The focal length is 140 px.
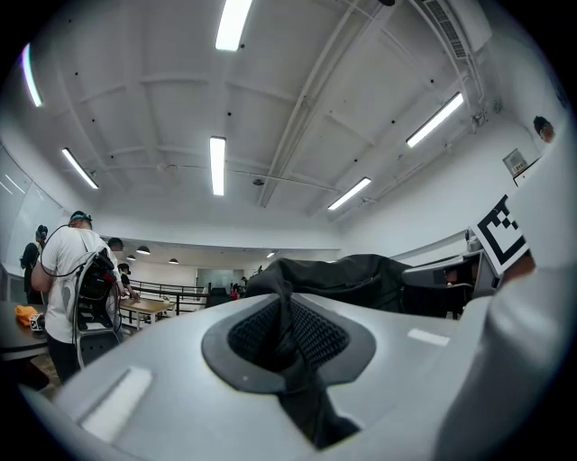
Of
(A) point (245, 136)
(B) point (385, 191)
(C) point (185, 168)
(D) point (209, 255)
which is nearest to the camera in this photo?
(A) point (245, 136)

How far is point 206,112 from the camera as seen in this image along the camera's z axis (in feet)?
5.515

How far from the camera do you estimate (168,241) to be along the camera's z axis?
2.673 metres

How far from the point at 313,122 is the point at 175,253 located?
572.5 centimetres

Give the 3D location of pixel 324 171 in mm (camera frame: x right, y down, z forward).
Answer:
(955, -1323, 2987)

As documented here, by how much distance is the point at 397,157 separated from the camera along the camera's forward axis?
230.8cm

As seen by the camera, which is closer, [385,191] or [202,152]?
[202,152]

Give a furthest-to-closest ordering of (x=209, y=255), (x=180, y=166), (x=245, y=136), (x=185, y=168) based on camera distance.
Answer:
(x=209, y=255), (x=185, y=168), (x=245, y=136), (x=180, y=166)

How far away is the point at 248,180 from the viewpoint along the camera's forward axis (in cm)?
321.1

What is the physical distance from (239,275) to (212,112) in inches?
190.32

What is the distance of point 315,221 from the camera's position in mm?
4608

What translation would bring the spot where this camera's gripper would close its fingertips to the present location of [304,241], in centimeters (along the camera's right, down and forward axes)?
(63.3, 38.1, 402.3)

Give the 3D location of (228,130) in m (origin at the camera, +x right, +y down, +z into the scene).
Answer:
(-0.990, -1.770, 2.050)

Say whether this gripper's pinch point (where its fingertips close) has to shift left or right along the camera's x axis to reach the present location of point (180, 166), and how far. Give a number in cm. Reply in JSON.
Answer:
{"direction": "left", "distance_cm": 168.7}

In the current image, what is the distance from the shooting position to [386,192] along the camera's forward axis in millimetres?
3187

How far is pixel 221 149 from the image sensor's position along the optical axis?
1.512 metres

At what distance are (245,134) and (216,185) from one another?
42.63 inches

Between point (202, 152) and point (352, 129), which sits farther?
point (202, 152)

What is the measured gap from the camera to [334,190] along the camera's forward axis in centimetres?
301.7

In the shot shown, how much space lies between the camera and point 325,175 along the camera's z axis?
308.7 centimetres

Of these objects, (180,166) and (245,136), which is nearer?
(180,166)

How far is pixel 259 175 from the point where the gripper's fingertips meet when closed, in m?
2.409

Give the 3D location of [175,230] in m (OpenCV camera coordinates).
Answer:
(-2.655, 0.059, 2.834)

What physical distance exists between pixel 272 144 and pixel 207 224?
245.9 cm

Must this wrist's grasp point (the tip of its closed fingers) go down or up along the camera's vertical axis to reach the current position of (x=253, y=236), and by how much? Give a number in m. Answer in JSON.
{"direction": "down", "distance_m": 0.180}

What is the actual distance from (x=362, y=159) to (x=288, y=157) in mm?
1635

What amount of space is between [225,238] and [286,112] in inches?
118.42
